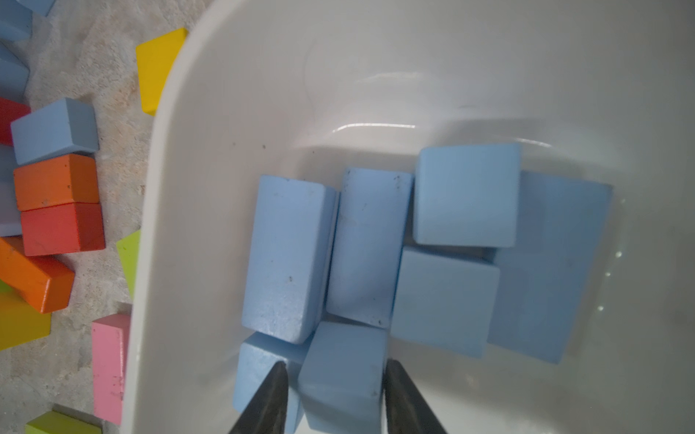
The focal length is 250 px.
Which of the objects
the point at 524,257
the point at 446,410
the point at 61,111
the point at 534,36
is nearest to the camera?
the point at 534,36

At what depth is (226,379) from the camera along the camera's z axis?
0.358ft

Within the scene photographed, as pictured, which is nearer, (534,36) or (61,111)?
(534,36)

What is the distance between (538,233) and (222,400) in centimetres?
14.8

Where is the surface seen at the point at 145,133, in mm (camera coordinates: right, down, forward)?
(-132, -51, 158)

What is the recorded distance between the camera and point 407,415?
0.065 meters

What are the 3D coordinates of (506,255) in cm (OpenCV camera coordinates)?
(5.7, 1.3, 9.2)

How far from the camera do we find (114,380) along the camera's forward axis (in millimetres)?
147

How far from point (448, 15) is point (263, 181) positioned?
7.7cm

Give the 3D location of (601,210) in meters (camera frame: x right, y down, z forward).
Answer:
(0.084, -0.002, 0.087)

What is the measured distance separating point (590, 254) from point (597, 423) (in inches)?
2.61

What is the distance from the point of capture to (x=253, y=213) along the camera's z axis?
10.9 cm

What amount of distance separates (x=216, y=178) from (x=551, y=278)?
0.405 ft

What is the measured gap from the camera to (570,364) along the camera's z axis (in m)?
0.101

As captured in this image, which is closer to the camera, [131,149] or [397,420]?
[397,420]

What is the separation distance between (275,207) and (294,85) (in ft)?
0.143

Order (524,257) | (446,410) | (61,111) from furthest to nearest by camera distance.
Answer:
(61,111) > (446,410) > (524,257)

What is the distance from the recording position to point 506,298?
0.092 metres

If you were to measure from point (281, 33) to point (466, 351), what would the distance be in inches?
4.38

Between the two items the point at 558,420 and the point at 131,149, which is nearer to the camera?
the point at 558,420

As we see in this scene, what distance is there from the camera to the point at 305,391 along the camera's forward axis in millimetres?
80

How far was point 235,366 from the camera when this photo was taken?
0.113m

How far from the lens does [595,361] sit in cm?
9.9
